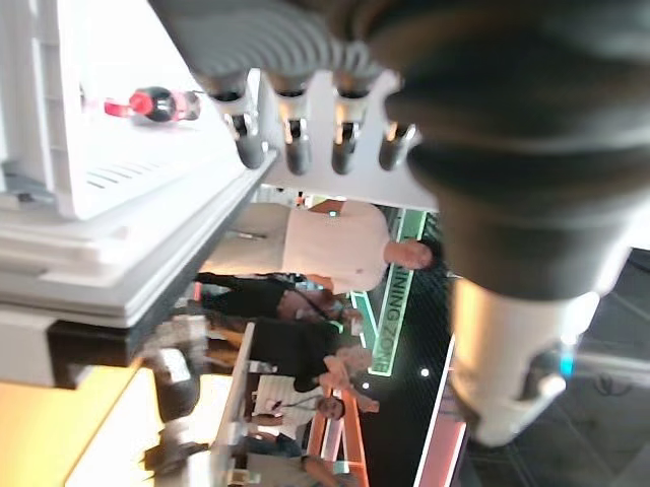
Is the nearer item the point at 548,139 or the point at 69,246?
the point at 548,139

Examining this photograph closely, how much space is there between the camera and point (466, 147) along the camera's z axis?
0.061 meters

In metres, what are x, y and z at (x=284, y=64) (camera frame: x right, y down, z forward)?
(-0.012, -0.052, 0.086)

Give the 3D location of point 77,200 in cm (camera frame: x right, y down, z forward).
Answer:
(-17.3, -4.1, 22.0)

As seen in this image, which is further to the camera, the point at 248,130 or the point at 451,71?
the point at 248,130

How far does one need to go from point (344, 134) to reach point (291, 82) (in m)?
0.050

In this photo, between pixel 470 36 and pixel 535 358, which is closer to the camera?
pixel 470 36

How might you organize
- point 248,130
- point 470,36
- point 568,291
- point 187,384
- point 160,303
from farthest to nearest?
point 187,384 → point 160,303 → point 248,130 → point 568,291 → point 470,36

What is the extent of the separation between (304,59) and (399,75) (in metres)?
0.033

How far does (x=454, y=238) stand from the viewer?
79mm

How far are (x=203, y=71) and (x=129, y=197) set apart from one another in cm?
24.4

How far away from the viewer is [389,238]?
1303 millimetres

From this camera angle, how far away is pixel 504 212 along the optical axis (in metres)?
0.063

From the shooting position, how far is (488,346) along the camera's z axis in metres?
0.093

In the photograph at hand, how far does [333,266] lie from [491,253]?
3.995 feet

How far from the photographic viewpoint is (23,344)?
0.166m

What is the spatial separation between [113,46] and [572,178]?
531 mm

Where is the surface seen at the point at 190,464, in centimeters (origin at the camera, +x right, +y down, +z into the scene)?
(-15.4, 22.5, 35.3)

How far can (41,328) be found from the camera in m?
0.164

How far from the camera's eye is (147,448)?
360 millimetres

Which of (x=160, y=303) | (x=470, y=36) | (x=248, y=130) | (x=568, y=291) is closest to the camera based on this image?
(x=470, y=36)

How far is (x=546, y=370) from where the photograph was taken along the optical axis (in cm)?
9.2
